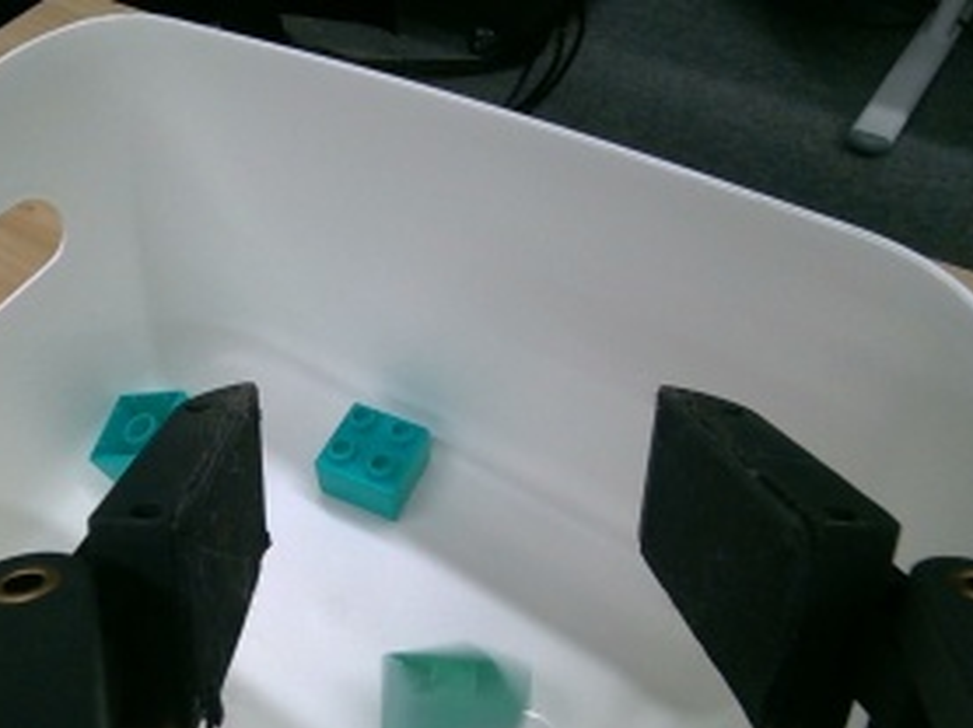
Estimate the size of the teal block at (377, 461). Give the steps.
True span ≈ 3.5 cm
Edges: (327, 441), (418, 478)
Span in the image = sqrt((418 - 327)^2 + (478 - 441)^2) = 98 px
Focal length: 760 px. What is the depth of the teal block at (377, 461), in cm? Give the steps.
Depth = focal length * true span / span in the image = 760 * 3.5 / 98 = 27.1 cm
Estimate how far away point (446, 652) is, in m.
0.250
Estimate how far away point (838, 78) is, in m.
1.434
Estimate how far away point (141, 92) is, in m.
0.237
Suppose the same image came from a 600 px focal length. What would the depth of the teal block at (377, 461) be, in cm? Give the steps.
Depth = focal length * true span / span in the image = 600 * 3.5 / 98 = 21.4 cm
